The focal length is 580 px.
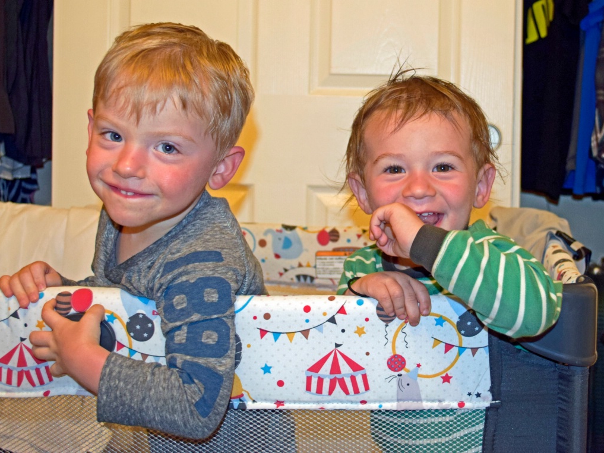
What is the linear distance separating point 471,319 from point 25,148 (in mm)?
1436

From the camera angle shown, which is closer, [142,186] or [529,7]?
[142,186]

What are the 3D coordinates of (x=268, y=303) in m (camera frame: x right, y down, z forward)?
(-0.03, 0.07, 0.54)

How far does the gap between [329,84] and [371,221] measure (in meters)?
0.84

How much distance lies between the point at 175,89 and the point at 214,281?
0.23 m

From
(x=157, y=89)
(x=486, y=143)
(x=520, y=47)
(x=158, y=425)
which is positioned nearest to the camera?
(x=158, y=425)

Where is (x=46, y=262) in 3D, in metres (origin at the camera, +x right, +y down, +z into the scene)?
(-0.50, 0.07, 1.13)

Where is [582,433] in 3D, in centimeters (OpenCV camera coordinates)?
(26, 19, 54)

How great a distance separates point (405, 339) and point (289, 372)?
0.37 ft

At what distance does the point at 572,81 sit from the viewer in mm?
1686

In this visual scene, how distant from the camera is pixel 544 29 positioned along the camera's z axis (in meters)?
1.66

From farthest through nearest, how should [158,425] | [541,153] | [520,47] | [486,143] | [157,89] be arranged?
[541,153] → [520,47] → [486,143] → [157,89] → [158,425]

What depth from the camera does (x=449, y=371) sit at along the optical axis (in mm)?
547

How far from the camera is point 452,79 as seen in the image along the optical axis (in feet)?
4.64

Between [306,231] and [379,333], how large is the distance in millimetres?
723

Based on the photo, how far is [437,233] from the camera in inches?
23.2

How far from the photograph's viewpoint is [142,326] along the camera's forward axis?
544mm

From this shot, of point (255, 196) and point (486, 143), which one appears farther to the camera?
point (255, 196)

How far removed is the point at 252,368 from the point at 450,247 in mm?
222

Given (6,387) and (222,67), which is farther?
(222,67)

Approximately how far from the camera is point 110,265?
31.3 inches

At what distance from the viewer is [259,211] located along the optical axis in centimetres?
146

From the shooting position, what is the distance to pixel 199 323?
540 mm
